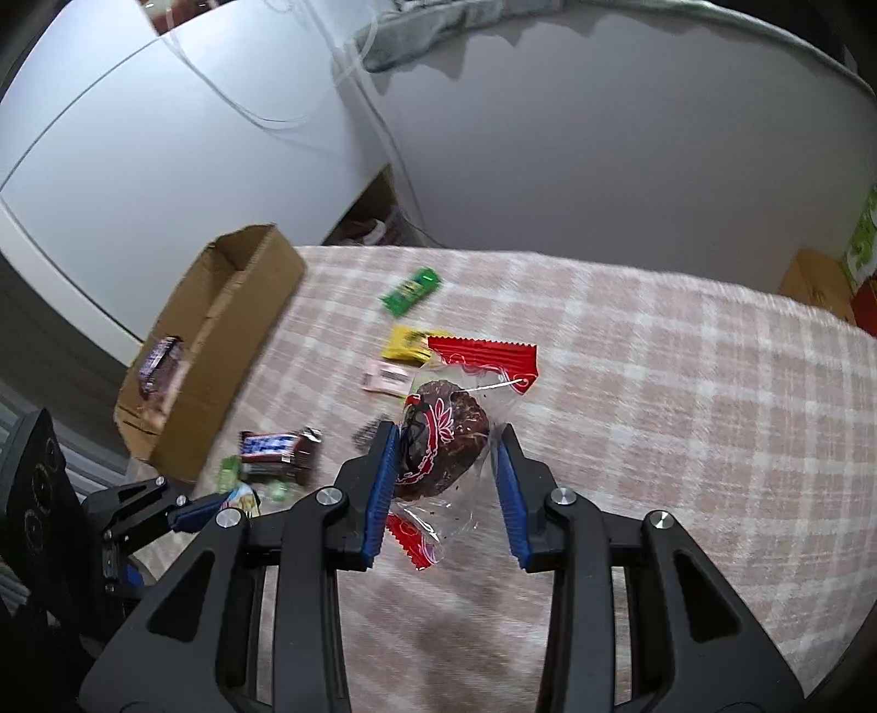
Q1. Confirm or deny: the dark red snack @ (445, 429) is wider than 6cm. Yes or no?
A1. no

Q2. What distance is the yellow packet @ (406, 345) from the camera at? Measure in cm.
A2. The camera is 22.6cm from the yellow packet @ (406, 345).

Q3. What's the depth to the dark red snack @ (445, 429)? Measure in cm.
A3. Depth: 10.0cm.

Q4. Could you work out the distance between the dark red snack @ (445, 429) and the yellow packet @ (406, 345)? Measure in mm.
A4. The distance is about 130mm.

